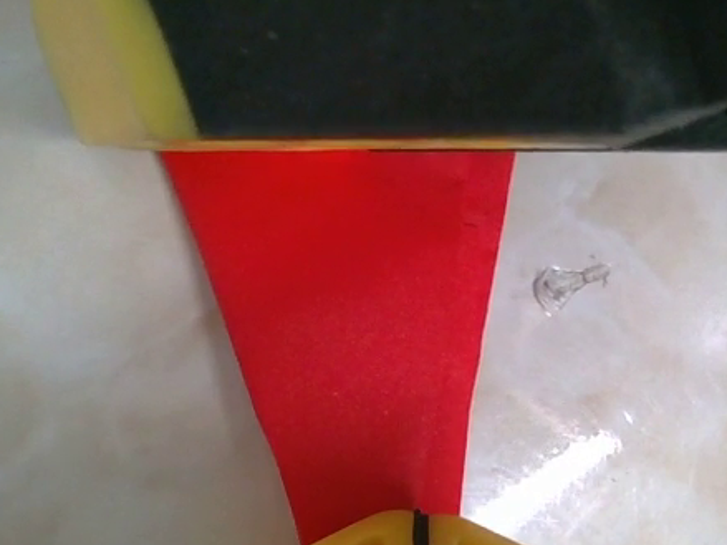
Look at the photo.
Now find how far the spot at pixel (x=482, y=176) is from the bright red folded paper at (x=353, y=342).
33 mm

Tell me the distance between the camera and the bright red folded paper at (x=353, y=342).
95 mm

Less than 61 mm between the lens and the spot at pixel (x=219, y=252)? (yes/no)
No

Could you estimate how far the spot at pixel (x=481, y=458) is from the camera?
99 mm

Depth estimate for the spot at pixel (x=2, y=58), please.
88 mm

